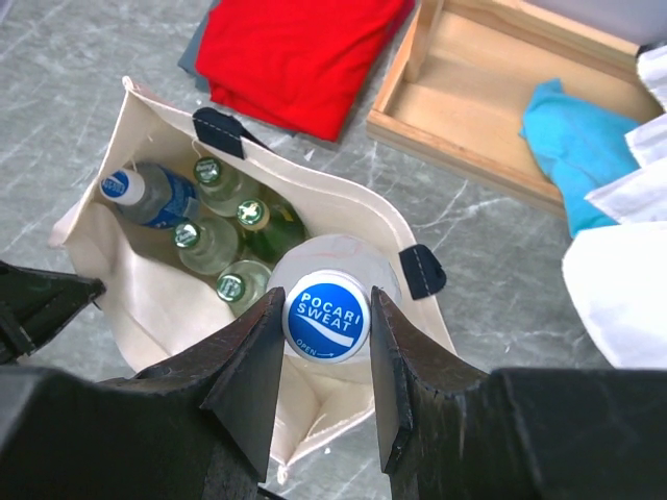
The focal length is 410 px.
For the blue-labelled bottle near column 145, row 193 versus the shallow wooden tray near column 490, row 84, the deeper object is the shallow wooden tray.
In camera coordinates, the surface at column 115, row 218 has a depth of 36.7 cm.
A string stretched from the shallow wooden tray near column 490, row 84 to the blue-labelled bottle near column 145, row 193 would measure 47.0 cm.
The surface at column 394, row 355 appears at a camera distance of 8.6 cm.
The photo places the surface at column 383, row 363 at a depth of 10.0 cm.
Looking through the camera, the surface at column 472, row 448 is about 4.1 cm away.
Seen from the camera, the surface at column 262, row 96 lies at a depth of 53.6 cm.
